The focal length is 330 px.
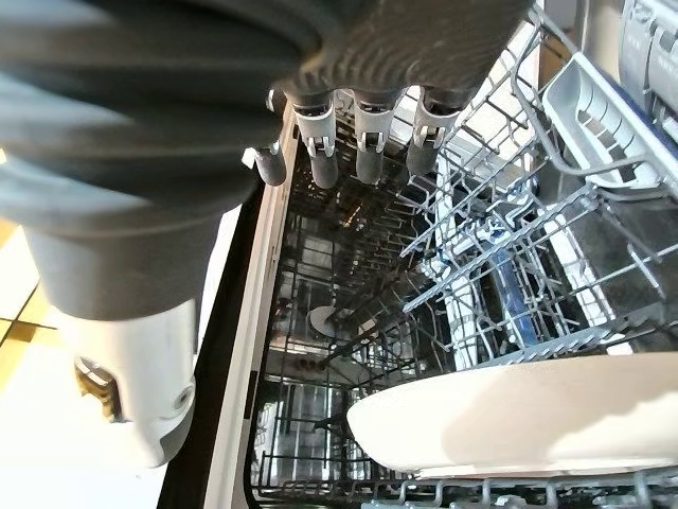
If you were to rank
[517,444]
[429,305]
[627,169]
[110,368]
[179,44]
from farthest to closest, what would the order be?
[429,305], [627,169], [517,444], [110,368], [179,44]

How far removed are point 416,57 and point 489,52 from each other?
0.65 inches

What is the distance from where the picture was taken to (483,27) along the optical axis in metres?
0.065

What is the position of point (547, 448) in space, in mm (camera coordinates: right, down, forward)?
(76, 60, 113)

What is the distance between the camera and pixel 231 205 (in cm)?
6.2

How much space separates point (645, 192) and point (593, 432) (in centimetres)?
29.2

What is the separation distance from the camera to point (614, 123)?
12.67 inches

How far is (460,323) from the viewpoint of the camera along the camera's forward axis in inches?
15.89

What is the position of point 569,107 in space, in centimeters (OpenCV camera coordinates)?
(26.1, -17.3, 35.4)

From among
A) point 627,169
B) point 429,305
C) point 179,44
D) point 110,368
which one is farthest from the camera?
point 429,305

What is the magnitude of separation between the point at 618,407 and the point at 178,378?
128 millimetres

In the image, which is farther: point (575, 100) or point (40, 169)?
point (575, 100)

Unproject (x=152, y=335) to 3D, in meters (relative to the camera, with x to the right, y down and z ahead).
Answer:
(-0.035, 0.013, 0.069)

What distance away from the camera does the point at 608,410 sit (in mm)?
103

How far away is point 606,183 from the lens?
0.304 metres

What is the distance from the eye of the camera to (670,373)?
0.303ft

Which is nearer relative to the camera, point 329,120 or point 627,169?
point 329,120

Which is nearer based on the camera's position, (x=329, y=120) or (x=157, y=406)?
(x=157, y=406)

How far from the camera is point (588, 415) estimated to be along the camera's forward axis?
105 mm

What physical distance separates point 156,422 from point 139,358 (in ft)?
0.078

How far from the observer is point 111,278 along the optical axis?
58 millimetres

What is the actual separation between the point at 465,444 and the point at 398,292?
35.1cm

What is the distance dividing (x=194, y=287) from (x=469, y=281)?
16.09 inches
